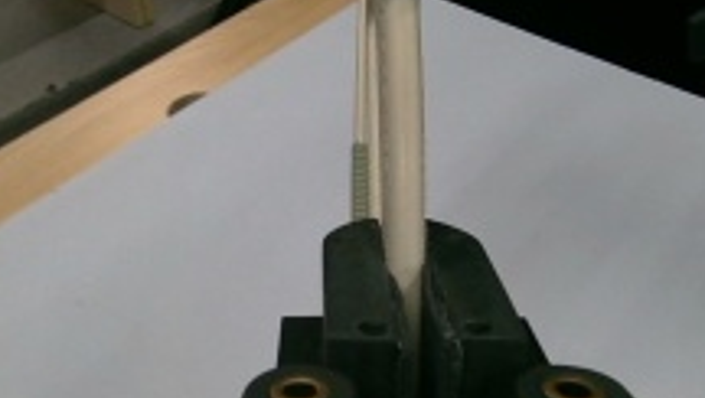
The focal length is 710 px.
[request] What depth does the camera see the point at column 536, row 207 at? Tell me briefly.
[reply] About 48.6 cm.
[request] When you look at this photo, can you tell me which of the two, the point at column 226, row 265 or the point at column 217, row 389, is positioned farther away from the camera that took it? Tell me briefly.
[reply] The point at column 226, row 265, by depth.
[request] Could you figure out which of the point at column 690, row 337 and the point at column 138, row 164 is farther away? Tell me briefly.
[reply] The point at column 138, row 164 is the farther one.
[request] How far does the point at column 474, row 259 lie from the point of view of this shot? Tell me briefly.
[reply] Roughly 9.4 cm from the viewpoint.
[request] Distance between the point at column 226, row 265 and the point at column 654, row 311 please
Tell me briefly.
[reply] Around 26.0 cm.
